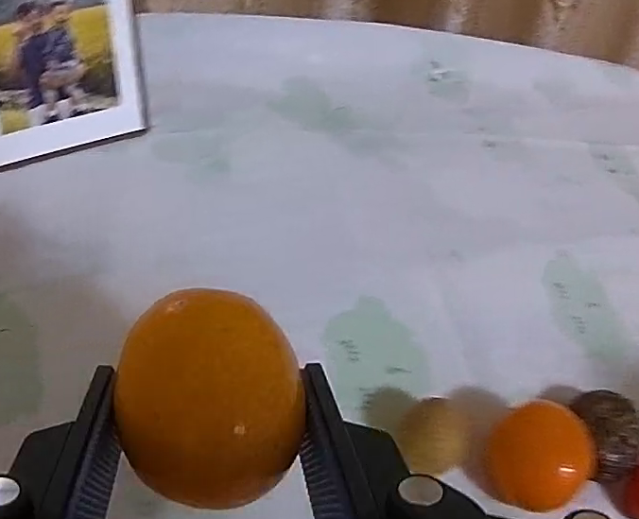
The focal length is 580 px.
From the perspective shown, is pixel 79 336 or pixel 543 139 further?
pixel 543 139

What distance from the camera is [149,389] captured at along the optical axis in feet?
0.318

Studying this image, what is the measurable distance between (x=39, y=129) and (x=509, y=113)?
31.6 cm

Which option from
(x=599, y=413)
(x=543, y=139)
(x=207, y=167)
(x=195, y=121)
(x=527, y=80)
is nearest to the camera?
(x=599, y=413)

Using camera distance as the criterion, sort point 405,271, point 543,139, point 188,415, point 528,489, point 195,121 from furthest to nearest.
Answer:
point 543,139 → point 195,121 → point 405,271 → point 528,489 → point 188,415

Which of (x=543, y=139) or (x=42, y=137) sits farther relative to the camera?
(x=543, y=139)

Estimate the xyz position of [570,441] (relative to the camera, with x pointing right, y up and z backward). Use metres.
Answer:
(0.091, -0.064, -0.187)

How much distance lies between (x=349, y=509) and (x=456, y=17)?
638mm

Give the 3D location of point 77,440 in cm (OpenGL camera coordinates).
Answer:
(-3.7, -2.9, -8.3)

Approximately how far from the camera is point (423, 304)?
25.9cm

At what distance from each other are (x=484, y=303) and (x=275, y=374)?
0.604ft

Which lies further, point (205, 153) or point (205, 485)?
point (205, 153)

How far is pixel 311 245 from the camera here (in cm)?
27.1

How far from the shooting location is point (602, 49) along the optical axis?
798mm

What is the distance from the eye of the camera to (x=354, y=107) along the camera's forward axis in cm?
36.4

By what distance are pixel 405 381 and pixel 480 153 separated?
7.22 inches

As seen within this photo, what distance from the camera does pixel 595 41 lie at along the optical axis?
2.603 feet

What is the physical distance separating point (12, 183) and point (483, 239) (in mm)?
244

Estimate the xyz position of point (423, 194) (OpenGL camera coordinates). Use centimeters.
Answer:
(5.7, 3.5, -31.5)

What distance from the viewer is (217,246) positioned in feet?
0.851

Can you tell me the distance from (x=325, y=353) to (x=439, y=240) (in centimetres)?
9.5

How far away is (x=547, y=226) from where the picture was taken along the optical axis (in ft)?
1.043

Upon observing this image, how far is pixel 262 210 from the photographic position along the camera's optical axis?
11.06 inches
